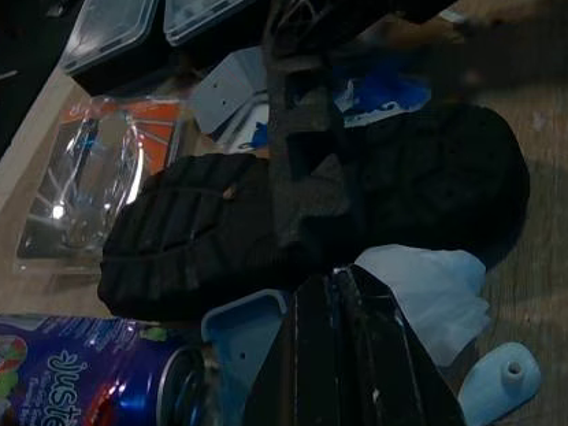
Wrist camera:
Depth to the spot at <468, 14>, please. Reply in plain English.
I'd estimate 31.1 cm.

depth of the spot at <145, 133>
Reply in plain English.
Maybe 37.3 cm.

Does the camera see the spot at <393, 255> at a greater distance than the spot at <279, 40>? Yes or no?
no

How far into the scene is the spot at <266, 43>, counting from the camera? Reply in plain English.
The spot at <266, 43> sits about 30.5 cm away.

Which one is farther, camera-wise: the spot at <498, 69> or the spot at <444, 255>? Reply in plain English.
The spot at <498, 69> is further.

